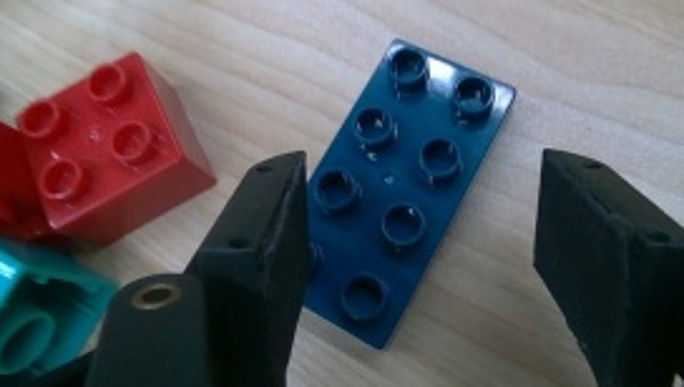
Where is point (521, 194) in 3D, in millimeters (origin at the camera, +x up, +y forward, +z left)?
(0, 121, -41)

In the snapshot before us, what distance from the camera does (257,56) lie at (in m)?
0.143

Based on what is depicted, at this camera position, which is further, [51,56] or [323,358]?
[51,56]

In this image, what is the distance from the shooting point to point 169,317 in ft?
0.213

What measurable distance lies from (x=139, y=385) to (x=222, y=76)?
0.331 ft

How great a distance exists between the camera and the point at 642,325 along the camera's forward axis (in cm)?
6.8

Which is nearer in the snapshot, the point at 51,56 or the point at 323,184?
the point at 323,184

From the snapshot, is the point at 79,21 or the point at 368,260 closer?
the point at 368,260

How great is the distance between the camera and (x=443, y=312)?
4.63 inches

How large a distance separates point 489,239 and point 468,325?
1.9cm

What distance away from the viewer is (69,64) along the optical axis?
0.499 ft

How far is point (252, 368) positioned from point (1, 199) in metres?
0.073

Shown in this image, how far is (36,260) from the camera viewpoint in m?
0.112

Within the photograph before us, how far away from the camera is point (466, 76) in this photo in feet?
0.398

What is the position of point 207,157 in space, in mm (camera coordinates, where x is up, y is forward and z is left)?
(9, 137, 33)

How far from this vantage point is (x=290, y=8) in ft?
0.476

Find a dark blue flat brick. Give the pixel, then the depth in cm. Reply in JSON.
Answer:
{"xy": [408, 184], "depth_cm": 11.8}

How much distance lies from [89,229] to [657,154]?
12.8cm
